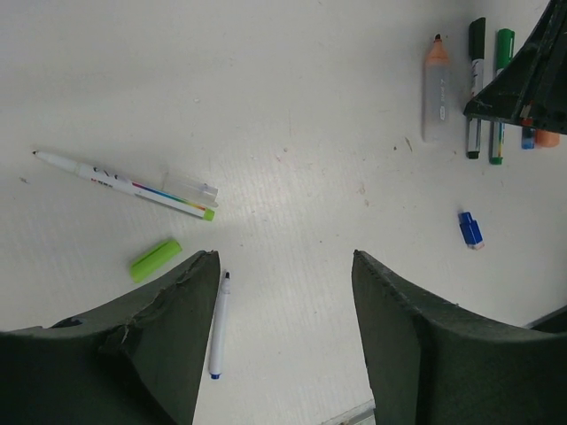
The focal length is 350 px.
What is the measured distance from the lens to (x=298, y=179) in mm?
302

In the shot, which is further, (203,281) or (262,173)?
(262,173)

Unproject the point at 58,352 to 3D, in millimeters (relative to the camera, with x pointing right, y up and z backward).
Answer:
(-31, -19, -47)

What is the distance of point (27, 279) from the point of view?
0.798 ft

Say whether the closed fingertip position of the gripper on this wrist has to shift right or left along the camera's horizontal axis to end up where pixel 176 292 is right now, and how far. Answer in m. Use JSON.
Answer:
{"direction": "left", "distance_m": 0.030}

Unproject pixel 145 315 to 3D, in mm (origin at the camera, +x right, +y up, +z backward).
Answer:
(-32, -23, -79)

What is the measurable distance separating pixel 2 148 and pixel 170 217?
4.73 inches

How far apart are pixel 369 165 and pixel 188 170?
0.16 metres

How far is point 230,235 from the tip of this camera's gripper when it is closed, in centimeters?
14.4

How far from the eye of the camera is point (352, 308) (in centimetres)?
32.5

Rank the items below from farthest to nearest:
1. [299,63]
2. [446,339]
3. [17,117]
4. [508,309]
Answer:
[508,309] > [299,63] > [17,117] > [446,339]

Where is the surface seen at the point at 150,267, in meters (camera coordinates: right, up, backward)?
(-0.100, -0.039, -0.260)

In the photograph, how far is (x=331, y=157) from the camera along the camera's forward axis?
0.31 m

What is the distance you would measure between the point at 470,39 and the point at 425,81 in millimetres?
73

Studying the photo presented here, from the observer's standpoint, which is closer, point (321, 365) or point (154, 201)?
point (154, 201)

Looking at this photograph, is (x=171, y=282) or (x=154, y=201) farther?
(x=154, y=201)

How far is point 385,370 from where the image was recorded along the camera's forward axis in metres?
0.10

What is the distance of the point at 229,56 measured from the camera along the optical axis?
0.916ft

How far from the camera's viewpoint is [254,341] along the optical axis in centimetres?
29.7

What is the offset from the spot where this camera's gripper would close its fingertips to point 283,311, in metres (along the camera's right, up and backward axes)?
(0.000, -0.065, -0.155)

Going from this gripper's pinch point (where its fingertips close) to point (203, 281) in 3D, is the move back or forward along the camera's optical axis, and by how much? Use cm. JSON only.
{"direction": "back", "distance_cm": 2.6}

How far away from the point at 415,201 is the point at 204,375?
25.1cm

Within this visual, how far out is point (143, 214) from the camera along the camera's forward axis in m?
0.27

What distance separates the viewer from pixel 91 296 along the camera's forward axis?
0.841ft

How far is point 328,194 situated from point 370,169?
4.9 centimetres

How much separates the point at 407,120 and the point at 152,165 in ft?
0.78

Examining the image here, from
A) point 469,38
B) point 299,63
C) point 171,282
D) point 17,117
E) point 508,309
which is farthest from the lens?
point 508,309
